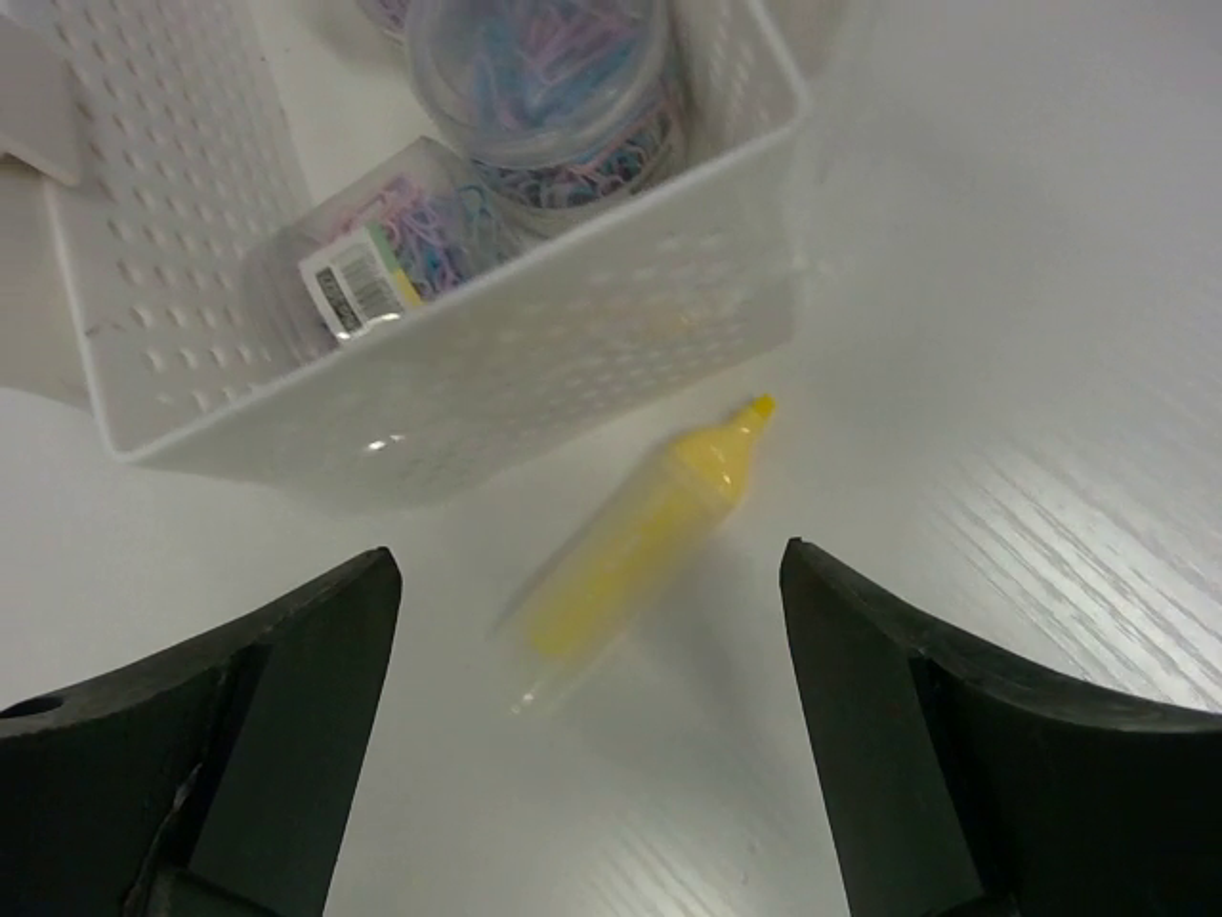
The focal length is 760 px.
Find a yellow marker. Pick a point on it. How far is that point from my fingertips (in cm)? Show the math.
Where the fingertips would meet: pixel (588, 561), depth ~ 14.9 cm
Yellow marker: pixel (621, 562), depth ~ 19.2 cm
Forward = object depth - fingertip depth = 19.2 - 14.9 = 4.3 cm
Right of the fingertips ~ 0.7 cm
Down from the fingertips ~ 0.6 cm
Straight-line distance = sqrt(forward**2 + right**2 + down**2) = sqrt(4.3**2 + 0.7**2 + 0.6**2) = 4.4 cm
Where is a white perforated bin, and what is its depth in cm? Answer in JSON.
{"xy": [673, 287], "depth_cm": 13.6}
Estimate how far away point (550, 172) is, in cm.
16.8
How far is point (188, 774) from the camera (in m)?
0.08
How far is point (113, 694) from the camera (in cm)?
7.9
